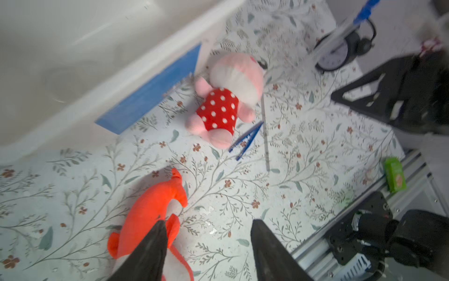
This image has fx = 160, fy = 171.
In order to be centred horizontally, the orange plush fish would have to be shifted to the right.
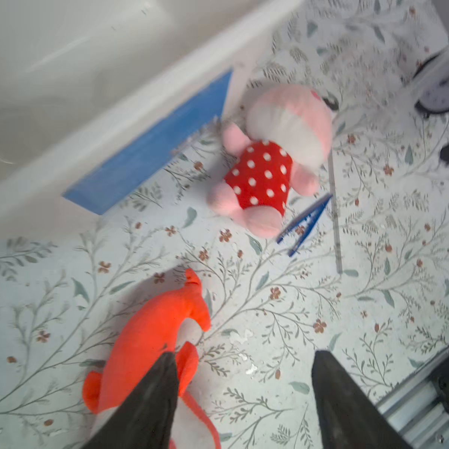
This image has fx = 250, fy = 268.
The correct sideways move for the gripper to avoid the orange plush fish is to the right.
